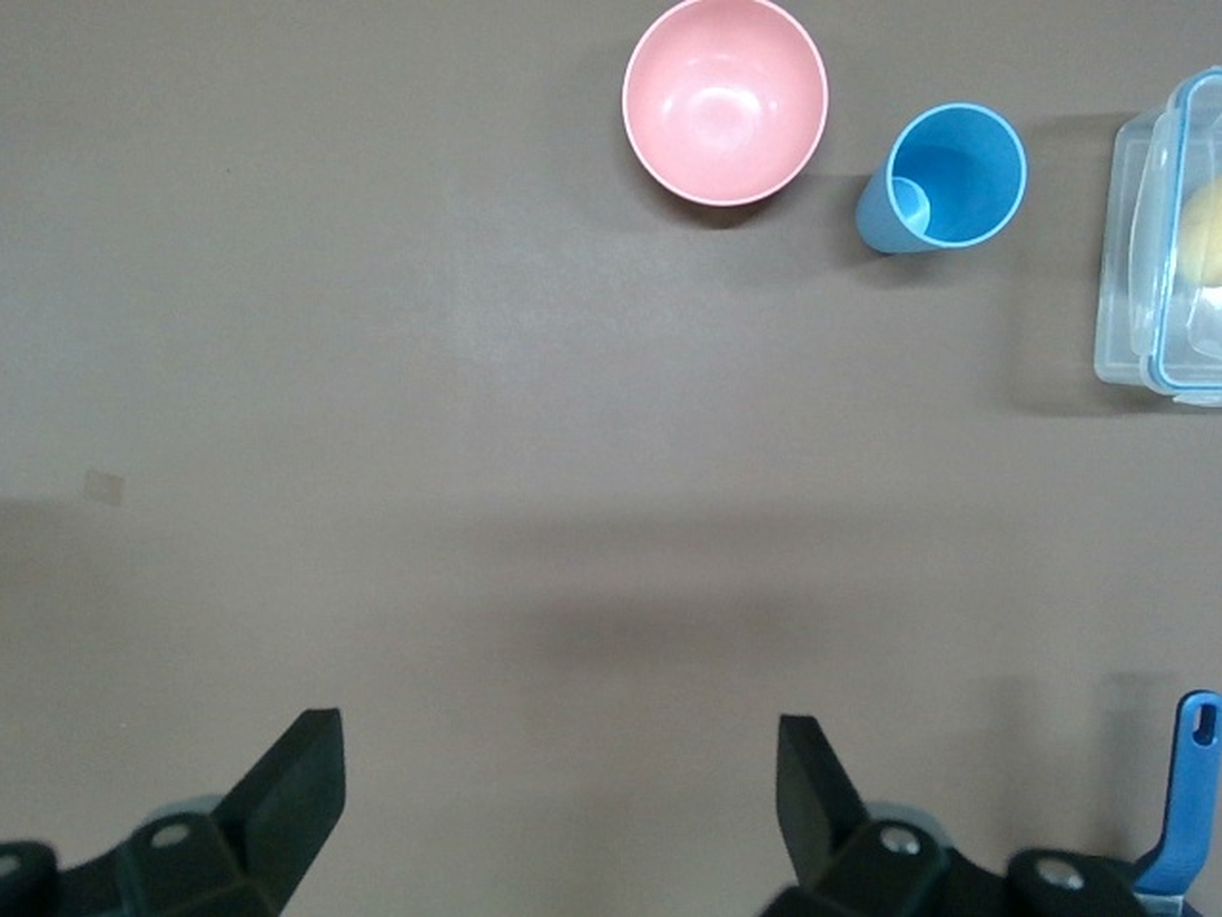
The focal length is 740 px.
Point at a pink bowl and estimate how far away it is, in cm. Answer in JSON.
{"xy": [722, 81], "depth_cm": 51.9}
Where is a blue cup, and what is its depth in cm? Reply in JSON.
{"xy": [948, 186], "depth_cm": 50.9}
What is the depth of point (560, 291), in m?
0.550
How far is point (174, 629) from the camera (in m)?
0.581
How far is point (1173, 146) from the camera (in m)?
0.475
